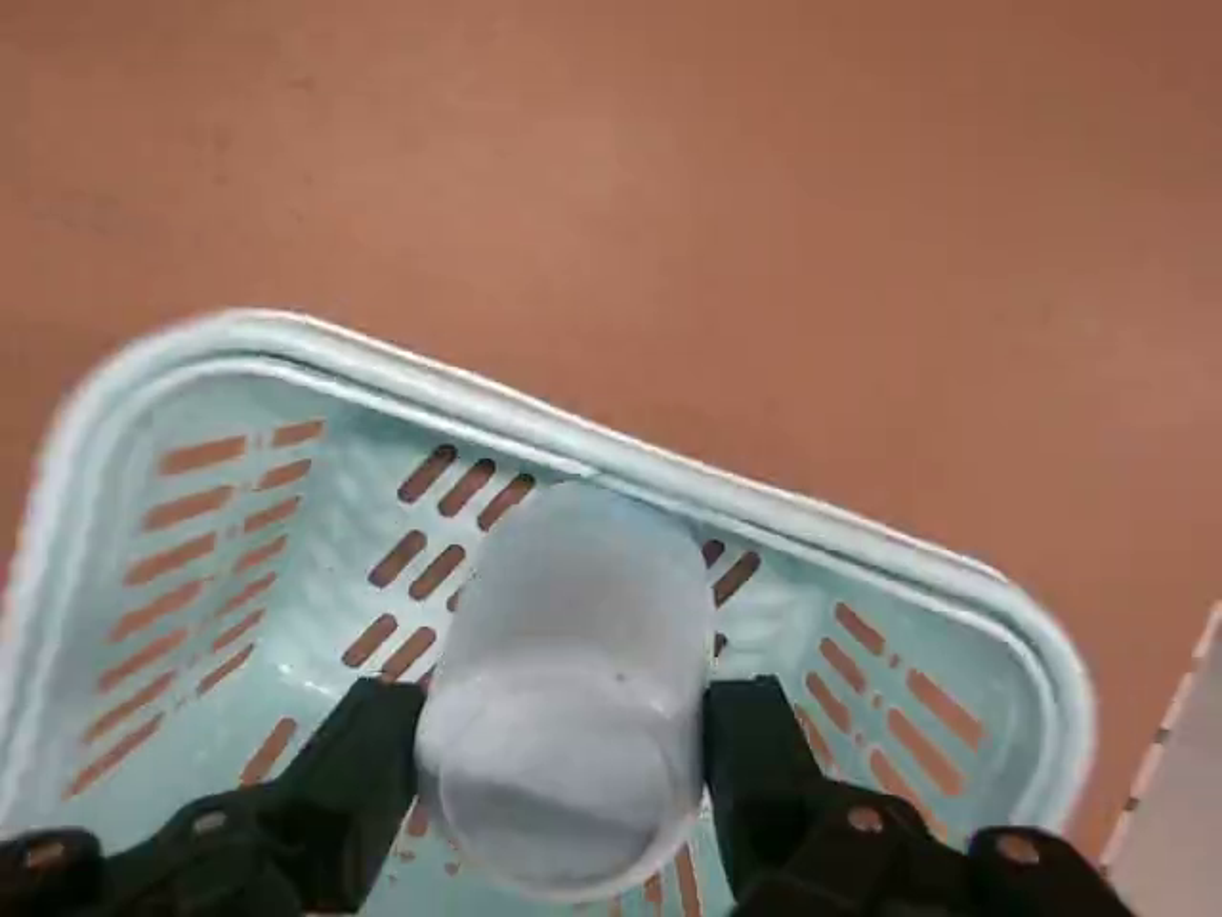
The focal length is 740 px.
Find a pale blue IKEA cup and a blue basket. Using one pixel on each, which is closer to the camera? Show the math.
Pale blue IKEA cup: at (560, 669), depth ≈ 11.7 cm
Blue basket: at (820, 518), depth ≈ 18.5 cm
Depths: 11.7 < 18.5
Closer: pale blue IKEA cup
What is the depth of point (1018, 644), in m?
0.19
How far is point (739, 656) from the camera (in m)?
0.35
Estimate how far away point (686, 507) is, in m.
0.19
